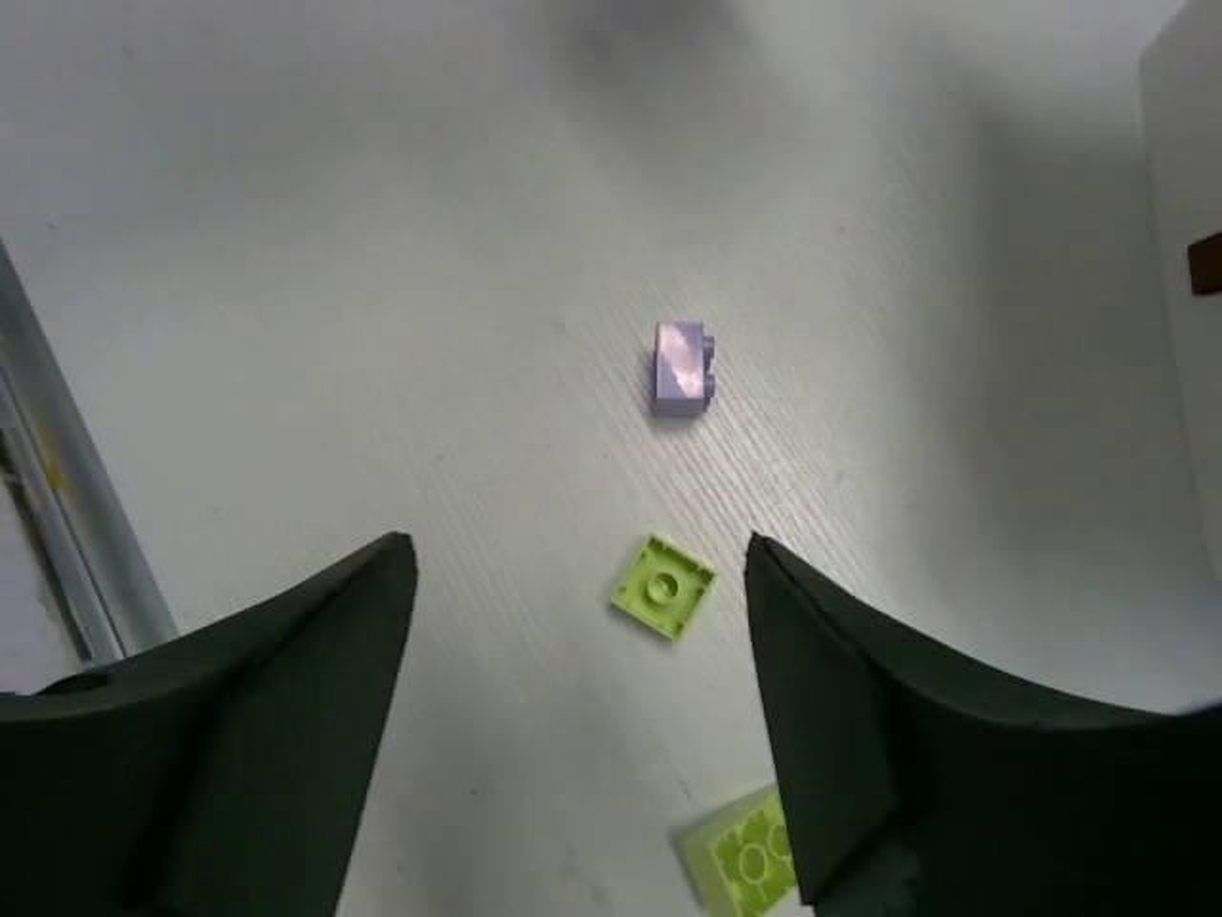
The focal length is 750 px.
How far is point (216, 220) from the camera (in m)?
0.353
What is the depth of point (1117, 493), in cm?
31.4
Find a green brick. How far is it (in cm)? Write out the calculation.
Position in the image: (663, 591)
Edges: (630, 567), (697, 608)
Size in the image = √((697 - 630)² + (608 - 567)²) = 79 px
True size ≈ 3.2 cm
Depth = focal length × true size / size in the image = 750 × 3.2 / 79 = 30.4 cm
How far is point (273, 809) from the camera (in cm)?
8.9
